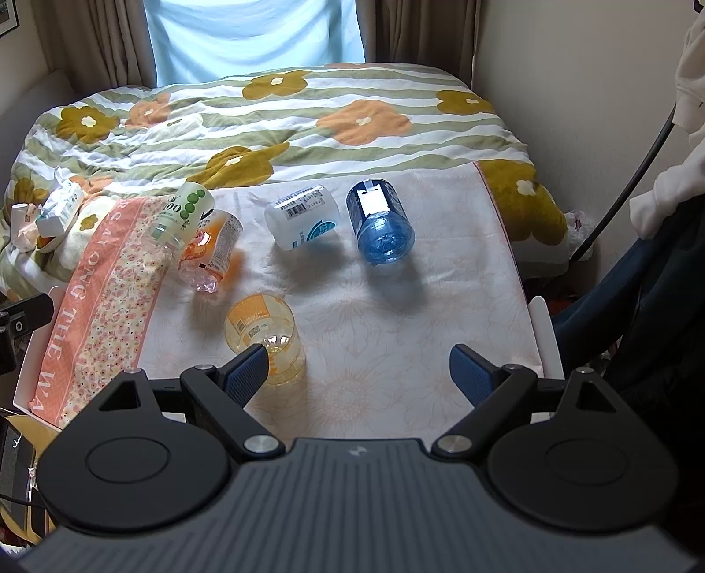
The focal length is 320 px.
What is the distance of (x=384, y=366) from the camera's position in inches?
12.38

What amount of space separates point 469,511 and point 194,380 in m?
0.077

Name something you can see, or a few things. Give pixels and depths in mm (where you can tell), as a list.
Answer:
- white cup [304, 216]: 367 mm
- green-label cup [183, 216]: 374 mm
- orange cartoon cup [212, 251]: 337 mm
- blue cup [381, 225]: 352 mm
- pale cloth [397, 318]: 346 mm
- yellow cup [262, 333]

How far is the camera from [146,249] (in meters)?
0.413

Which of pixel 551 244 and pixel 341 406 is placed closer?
pixel 341 406

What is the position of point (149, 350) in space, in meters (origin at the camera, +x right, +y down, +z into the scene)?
(-0.241, 0.094, 0.321)

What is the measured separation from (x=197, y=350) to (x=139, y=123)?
125.9cm

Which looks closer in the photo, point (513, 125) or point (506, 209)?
point (506, 209)

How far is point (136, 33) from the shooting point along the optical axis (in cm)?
104.4

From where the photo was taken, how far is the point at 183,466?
0.148 feet

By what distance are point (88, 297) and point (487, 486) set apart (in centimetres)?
52.4

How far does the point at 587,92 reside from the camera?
2.118 feet

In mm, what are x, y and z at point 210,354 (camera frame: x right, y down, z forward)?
(-157, 91, 321)

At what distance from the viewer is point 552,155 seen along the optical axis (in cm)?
89.7

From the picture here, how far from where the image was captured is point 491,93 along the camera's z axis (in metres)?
1.207

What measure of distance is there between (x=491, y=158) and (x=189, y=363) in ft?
2.482

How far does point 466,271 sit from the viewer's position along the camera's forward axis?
14.83 inches

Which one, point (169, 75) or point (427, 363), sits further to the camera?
point (169, 75)
